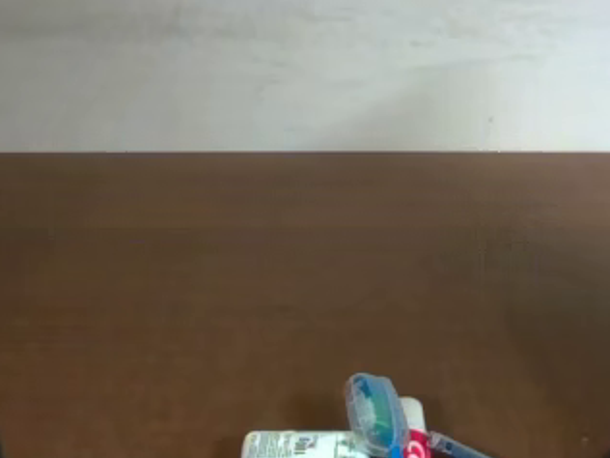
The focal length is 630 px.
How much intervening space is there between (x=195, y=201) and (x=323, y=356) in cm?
22.8

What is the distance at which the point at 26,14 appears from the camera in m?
0.584

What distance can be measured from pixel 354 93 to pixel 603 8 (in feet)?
0.770

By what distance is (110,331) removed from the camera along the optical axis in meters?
0.393

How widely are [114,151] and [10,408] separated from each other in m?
0.356

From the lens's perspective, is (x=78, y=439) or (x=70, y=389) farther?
(x=70, y=389)

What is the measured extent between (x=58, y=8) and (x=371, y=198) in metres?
0.336

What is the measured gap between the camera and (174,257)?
467mm

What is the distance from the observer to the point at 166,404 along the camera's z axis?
0.337m

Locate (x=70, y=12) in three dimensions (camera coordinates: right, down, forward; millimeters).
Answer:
(-216, -199, 581)

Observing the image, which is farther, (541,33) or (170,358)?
(541,33)

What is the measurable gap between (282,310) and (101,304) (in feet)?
0.397

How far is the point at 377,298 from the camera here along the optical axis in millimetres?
417

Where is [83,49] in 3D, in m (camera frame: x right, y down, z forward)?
(-0.209, -0.170, 0.598)

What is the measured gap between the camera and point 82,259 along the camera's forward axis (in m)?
0.467

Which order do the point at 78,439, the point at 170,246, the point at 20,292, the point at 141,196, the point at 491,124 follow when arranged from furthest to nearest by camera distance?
the point at 491,124 → the point at 141,196 → the point at 170,246 → the point at 20,292 → the point at 78,439

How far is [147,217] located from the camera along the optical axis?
0.522 m

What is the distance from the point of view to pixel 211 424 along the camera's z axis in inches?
12.80

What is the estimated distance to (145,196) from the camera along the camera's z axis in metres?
0.558

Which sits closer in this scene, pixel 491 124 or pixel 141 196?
pixel 141 196

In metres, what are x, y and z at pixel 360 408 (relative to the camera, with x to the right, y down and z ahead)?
(0.024, 0.080, 0.277)

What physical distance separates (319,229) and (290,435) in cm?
24.0

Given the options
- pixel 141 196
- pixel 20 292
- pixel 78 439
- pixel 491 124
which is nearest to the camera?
pixel 78 439
